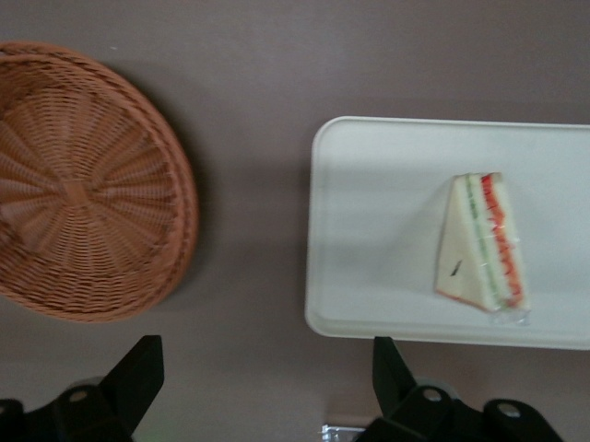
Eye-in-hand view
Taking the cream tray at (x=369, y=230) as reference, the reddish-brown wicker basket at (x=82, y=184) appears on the left side in the photo.
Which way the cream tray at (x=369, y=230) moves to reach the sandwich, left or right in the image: right.
